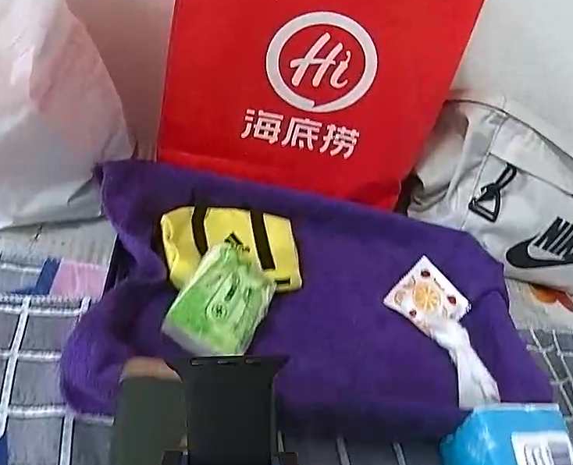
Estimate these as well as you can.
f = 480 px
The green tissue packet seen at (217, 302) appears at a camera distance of two hundred ninety millimetres.
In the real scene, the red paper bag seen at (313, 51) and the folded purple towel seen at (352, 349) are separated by two hundred twenty-six millimetres, point to point.
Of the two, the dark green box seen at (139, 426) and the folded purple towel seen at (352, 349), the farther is the folded purple towel.
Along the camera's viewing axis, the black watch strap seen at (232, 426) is one hundred ten millimetres out.
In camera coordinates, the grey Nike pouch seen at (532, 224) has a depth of four hundred fifty-six millimetres.
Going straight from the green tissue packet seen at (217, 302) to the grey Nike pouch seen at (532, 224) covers three hundred forty-seven millimetres.
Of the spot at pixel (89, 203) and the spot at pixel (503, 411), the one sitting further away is the spot at pixel (89, 203).
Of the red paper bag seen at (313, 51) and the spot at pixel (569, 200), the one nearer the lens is the red paper bag seen at (313, 51).
